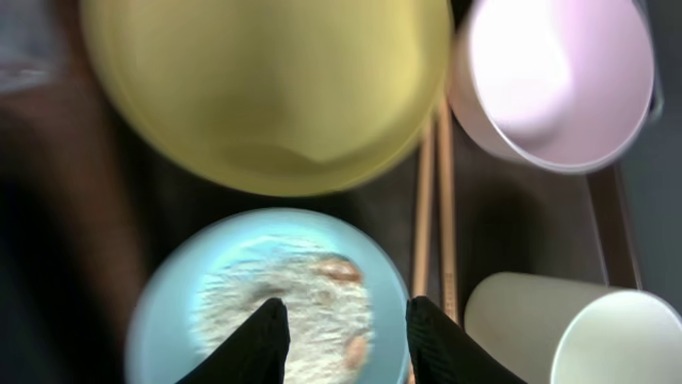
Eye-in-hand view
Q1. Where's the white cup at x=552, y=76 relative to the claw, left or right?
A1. right

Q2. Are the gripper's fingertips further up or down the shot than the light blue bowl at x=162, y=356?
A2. up

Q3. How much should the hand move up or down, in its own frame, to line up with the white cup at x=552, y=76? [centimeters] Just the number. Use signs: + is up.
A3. 4.2

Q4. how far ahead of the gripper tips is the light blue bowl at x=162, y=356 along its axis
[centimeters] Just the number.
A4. 4.4

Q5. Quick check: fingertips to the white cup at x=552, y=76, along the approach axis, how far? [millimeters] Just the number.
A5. 167

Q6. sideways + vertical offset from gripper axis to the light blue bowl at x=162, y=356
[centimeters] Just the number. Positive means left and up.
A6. [8.7, -7.3]

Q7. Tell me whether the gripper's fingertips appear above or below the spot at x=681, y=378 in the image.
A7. above

